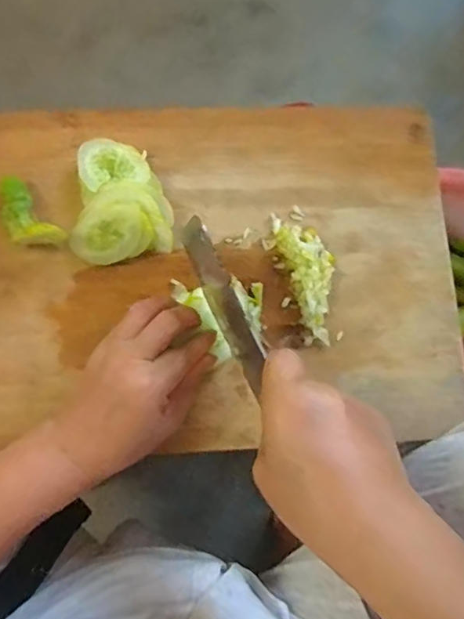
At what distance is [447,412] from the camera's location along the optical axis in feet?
1.345

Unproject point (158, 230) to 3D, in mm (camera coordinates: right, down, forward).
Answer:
(-58, -63, 401)

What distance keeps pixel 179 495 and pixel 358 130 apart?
1.737 ft

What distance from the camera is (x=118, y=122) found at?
439 mm

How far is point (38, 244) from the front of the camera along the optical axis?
403 mm

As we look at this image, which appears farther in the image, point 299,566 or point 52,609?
point 299,566

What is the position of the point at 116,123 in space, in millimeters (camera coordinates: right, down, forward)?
(-101, -163, 438)

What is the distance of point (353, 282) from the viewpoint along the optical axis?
429mm

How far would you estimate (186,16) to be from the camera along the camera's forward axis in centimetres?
90.2

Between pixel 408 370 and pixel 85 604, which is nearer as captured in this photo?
pixel 85 604

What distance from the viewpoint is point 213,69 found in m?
0.895

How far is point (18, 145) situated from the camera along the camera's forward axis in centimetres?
42.1

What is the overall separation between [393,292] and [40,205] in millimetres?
302

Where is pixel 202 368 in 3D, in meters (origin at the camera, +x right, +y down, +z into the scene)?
(-0.022, 0.043, 0.374)

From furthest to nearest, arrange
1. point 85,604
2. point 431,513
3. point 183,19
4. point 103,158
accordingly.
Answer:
point 183,19 > point 103,158 > point 85,604 > point 431,513

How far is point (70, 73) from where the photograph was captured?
886 mm

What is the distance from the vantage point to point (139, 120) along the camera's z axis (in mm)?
439

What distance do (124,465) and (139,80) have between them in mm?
753

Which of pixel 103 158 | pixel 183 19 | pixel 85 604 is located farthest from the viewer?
pixel 183 19

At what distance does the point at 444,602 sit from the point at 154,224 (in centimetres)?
29.9

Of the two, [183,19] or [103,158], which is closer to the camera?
[103,158]

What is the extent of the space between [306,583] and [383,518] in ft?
0.739

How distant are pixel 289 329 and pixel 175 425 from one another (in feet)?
0.400
